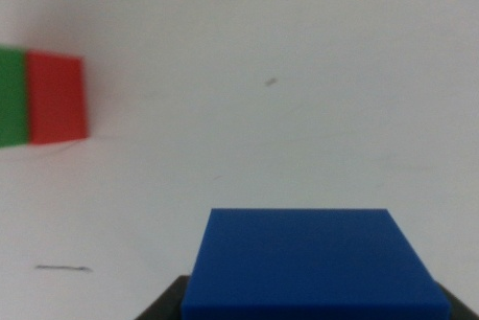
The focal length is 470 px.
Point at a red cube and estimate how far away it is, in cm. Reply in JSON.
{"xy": [55, 89], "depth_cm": 25.4}
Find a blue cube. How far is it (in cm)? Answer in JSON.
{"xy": [315, 300], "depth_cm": 9.3}
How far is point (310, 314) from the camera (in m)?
0.091
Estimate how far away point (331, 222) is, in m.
0.125
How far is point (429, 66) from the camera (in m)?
0.276
